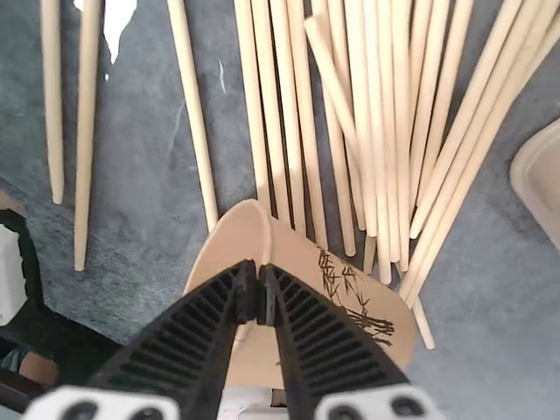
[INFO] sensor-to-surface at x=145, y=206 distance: 18.8 cm
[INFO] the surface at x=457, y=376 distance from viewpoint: 25.5 cm
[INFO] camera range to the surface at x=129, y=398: 7.4 cm
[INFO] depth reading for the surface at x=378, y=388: 8.1 cm
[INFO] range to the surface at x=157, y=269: 21.0 cm
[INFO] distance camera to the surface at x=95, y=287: 21.5 cm
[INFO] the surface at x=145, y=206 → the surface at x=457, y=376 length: 21.8 cm
